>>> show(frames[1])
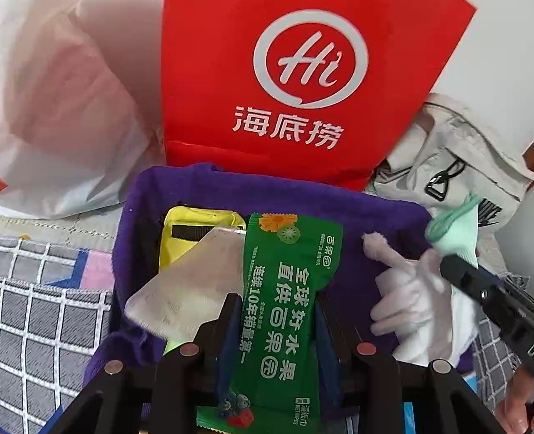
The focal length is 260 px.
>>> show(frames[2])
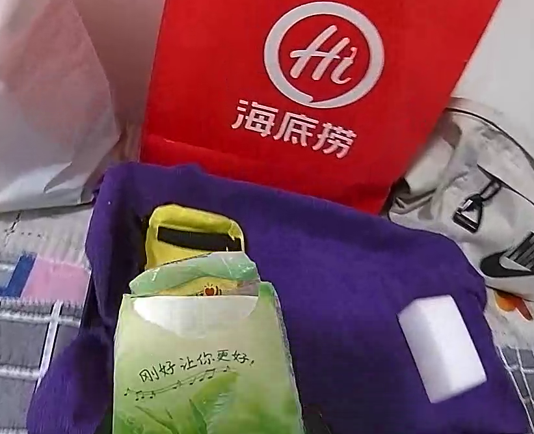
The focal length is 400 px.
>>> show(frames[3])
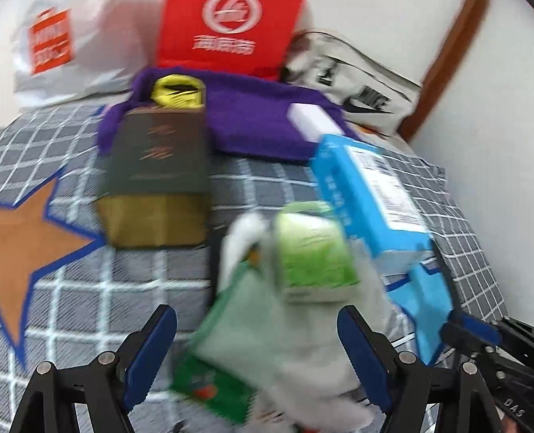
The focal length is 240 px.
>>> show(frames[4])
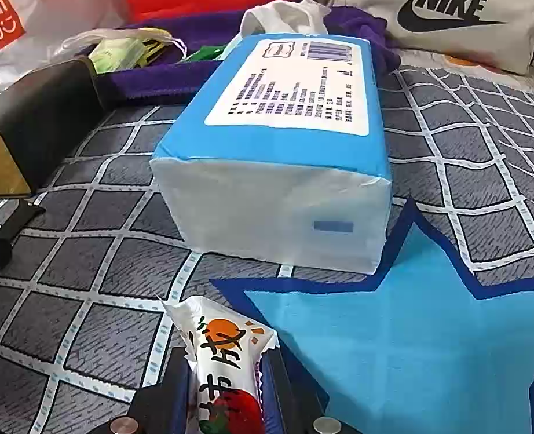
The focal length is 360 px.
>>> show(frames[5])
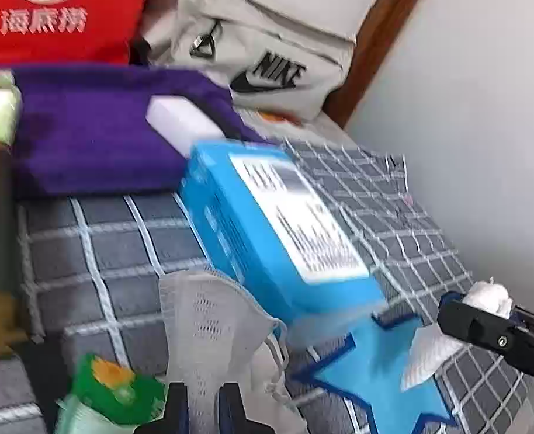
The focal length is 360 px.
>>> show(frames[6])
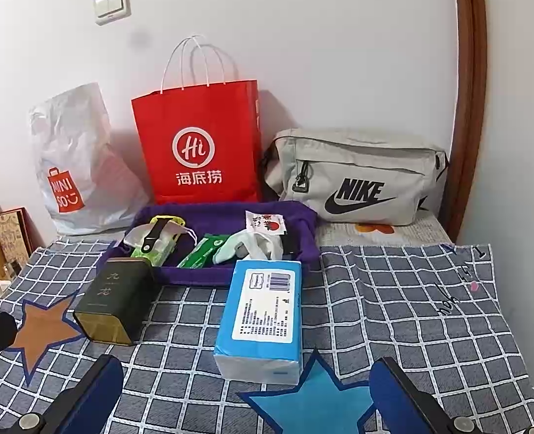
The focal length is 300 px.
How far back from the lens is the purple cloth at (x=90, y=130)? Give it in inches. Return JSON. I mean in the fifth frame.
{"answer_in": 12.3}
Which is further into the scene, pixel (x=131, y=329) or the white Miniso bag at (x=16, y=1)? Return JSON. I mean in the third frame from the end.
{"answer": "white Miniso bag at (x=16, y=1)"}
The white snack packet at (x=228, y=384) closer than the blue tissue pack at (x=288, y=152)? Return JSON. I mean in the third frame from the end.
{"answer": true}
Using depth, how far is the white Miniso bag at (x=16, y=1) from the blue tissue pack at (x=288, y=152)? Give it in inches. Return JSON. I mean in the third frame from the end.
{"answer_in": 19.0}
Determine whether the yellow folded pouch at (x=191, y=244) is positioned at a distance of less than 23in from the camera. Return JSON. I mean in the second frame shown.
{"answer": true}
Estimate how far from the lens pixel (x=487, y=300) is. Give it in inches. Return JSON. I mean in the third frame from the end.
{"answer_in": 5.1}
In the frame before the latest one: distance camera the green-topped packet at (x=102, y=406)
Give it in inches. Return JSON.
{"answer_in": 5.5}
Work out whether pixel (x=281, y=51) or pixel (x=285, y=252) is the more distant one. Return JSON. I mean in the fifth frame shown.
{"answer": "pixel (x=281, y=51)"}
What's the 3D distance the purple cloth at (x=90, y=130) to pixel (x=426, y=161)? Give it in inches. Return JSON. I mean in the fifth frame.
{"answer_in": 23.7}
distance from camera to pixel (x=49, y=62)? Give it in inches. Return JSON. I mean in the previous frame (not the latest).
{"answer_in": 13.3}
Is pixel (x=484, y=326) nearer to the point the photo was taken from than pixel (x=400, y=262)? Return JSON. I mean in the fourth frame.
{"answer": true}
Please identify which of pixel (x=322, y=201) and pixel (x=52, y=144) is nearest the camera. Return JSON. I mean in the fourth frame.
{"answer": "pixel (x=322, y=201)"}
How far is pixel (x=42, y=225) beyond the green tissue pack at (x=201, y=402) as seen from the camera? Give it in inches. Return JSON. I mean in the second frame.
{"answer_in": 6.9}
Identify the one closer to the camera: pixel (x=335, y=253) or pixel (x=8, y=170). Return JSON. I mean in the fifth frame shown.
{"answer": "pixel (x=8, y=170)"}
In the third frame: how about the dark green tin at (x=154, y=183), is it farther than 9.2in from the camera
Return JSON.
{"answer": false}
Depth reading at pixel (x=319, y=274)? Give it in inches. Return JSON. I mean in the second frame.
{"answer_in": 12.9}
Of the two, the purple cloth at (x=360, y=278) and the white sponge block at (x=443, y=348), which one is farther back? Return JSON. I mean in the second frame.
{"answer": "purple cloth"}
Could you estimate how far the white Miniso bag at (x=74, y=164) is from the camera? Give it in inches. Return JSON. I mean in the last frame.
{"answer_in": 19.6}
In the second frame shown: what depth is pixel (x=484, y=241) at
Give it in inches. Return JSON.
{"answer_in": 15.0}
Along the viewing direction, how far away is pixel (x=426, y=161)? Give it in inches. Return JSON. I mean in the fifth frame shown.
{"answer_in": 26.4}
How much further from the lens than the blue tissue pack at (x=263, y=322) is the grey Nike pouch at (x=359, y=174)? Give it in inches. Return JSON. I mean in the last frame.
{"answer_in": 9.6}
